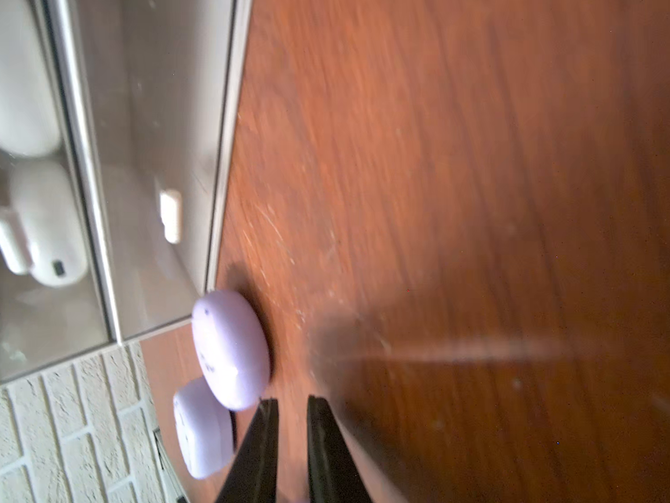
1. Say the depth of point x=33, y=236. Round it. Tell me briefly.
In this image, the depth of point x=33, y=236 is roughly 9 cm.
2. Camera-to-point x=413, y=161 range? Round it. Tell me briefly.
Seen from the camera, point x=413, y=161 lies at a depth of 6 cm.
3. Compare point x=81, y=138 with point x=249, y=307: which one is closer to the camera? Tell me briefly.
Of point x=81, y=138 and point x=249, y=307, the shallower in depth is point x=81, y=138.
4. how far is point x=33, y=236 from point x=81, y=138 in real life
Round it. Tell me briefly.
The vector from point x=81, y=138 to point x=33, y=236 has a length of 4 cm.
5. What's the range from the camera to point x=312, y=144? Round it. Tell me briefly.
The z-distance from the camera to point x=312, y=144 is 8 cm.
